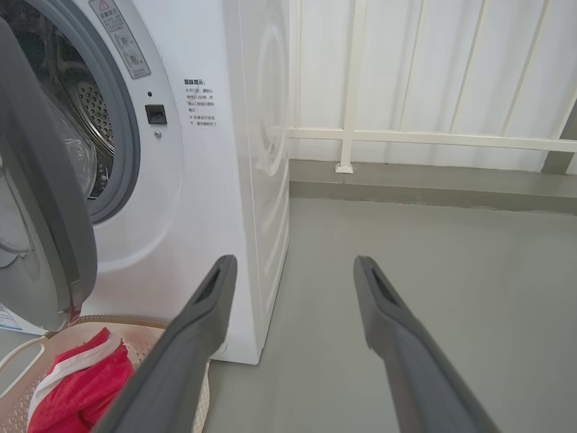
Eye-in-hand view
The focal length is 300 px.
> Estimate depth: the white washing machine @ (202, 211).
38.1 centimetres.
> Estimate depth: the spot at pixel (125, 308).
49.9 centimetres.
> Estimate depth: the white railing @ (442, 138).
117.4 centimetres.
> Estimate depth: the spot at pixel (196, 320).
7.6 centimetres.
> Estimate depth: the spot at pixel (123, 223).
43.4 centimetres.
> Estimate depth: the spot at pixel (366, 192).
118.4 centimetres.
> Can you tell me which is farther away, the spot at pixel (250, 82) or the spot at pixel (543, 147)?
The spot at pixel (543, 147).
